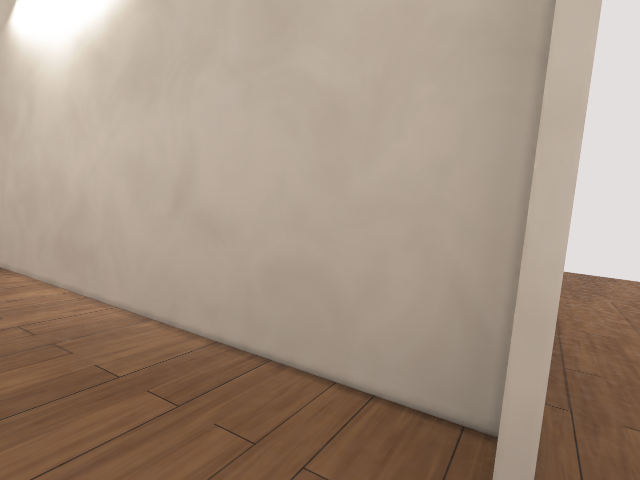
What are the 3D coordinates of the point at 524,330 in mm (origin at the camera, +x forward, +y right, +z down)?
(726, 389, 172)

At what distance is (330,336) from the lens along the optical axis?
1.31m

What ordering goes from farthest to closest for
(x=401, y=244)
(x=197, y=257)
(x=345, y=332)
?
(x=197, y=257)
(x=345, y=332)
(x=401, y=244)

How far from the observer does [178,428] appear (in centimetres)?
98.0

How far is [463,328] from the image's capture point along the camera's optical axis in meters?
1.09

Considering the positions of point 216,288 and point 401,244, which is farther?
point 216,288

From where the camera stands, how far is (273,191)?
1410mm

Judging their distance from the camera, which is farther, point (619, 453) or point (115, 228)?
point (115, 228)

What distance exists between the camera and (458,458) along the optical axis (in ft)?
3.13

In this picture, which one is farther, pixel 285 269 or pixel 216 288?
pixel 216 288

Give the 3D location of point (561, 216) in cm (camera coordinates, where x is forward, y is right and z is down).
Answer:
(69.0, 43.7, -4.3)

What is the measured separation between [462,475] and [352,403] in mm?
373

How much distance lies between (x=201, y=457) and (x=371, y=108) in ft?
3.50

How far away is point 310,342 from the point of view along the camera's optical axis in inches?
53.16

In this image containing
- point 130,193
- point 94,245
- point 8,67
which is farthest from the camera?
point 8,67

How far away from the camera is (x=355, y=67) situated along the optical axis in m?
1.23

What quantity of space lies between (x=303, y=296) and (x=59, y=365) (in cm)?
83.8

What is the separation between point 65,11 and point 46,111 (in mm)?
554

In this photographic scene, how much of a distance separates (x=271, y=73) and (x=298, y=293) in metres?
0.81

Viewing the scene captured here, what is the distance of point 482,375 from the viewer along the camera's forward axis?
42.00 inches

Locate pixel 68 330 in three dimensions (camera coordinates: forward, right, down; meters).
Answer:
(1.576, -1.039, 0.374)

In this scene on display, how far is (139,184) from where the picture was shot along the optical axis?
5.917 feet

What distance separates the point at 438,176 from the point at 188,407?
97.4 centimetres
